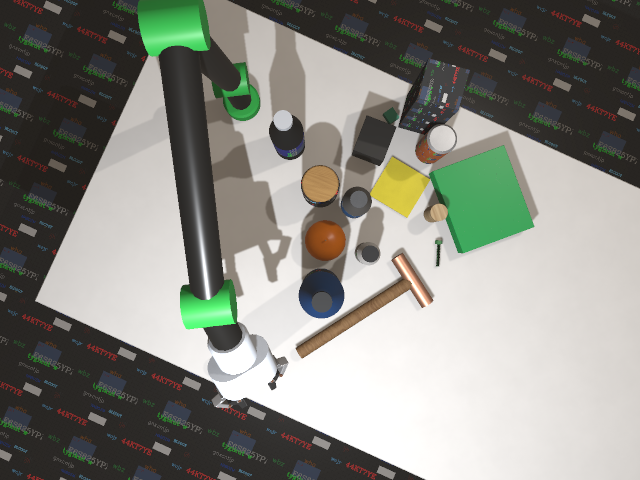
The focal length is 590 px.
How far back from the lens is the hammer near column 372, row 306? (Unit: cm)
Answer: 112.9cm
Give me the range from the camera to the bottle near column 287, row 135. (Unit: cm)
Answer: 97.9cm
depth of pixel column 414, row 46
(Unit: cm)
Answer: 194.3cm
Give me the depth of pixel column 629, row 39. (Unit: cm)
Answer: 194.5cm
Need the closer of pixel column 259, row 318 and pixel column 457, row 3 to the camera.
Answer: pixel column 259, row 318
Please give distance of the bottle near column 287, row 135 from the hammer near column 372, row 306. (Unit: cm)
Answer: 37.1cm
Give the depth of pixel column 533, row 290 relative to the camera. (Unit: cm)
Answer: 115.6cm
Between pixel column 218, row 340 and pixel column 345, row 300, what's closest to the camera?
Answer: pixel column 218, row 340
